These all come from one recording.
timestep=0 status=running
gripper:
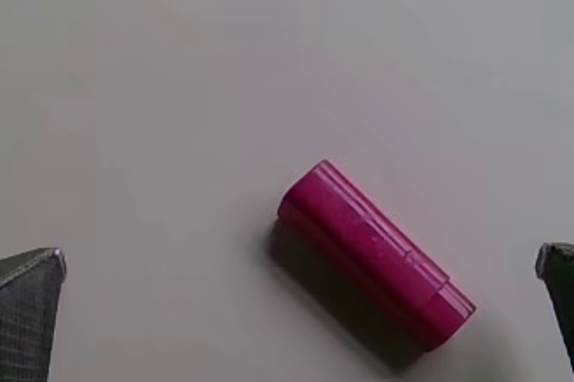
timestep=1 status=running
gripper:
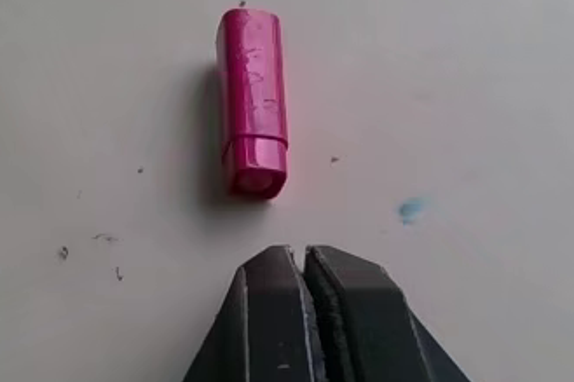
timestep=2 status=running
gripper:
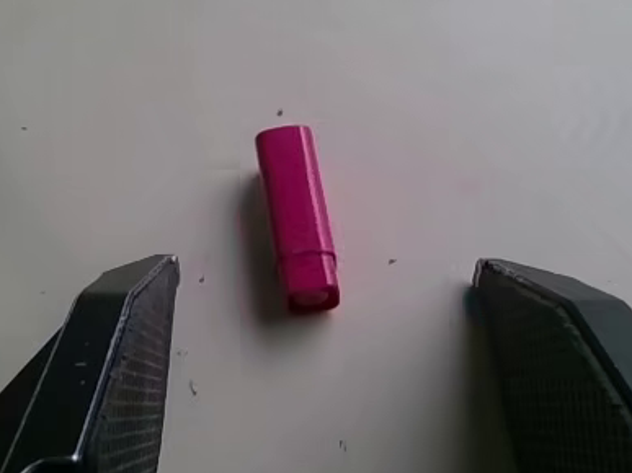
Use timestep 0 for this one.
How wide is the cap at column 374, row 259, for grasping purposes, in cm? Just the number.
1.0
